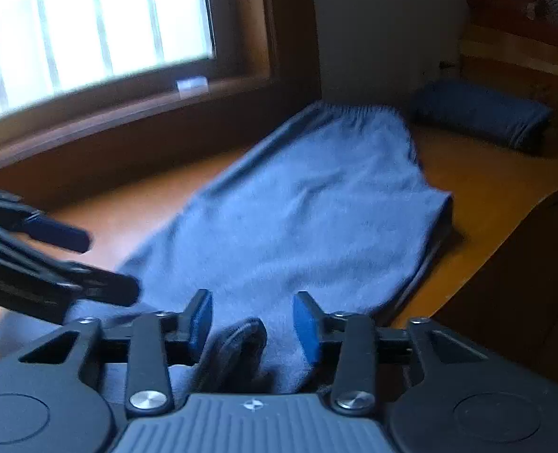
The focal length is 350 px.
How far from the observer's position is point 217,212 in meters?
0.285

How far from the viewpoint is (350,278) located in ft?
0.652

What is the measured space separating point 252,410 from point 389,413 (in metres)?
0.025

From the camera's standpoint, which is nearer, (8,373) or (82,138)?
(8,373)

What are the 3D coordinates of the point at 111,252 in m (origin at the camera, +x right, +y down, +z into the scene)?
(-0.144, 0.022, 0.279)

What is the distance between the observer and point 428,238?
221 millimetres

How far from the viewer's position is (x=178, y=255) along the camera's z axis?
0.790 feet

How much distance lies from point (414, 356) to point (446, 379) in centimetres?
1.4

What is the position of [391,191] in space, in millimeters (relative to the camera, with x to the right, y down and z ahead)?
(89, -28, 265)

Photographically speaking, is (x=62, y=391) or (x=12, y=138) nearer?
(x=62, y=391)

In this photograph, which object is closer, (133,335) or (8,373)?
(8,373)

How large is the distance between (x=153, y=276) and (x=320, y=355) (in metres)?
0.162

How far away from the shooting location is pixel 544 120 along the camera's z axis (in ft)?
1.313

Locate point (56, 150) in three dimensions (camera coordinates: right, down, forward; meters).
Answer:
(-0.282, -0.097, 0.375)

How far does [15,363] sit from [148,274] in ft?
0.556

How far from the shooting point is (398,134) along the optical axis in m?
0.352

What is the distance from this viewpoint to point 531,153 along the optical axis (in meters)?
0.404

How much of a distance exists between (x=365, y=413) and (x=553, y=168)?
46.8 centimetres

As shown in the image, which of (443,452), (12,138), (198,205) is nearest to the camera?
(443,452)

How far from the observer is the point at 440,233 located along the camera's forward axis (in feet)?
0.763

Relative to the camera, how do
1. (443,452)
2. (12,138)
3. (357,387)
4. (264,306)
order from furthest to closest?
(12,138)
(264,306)
(357,387)
(443,452)

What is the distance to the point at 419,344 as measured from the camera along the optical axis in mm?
78

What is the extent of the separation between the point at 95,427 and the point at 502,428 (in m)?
0.071
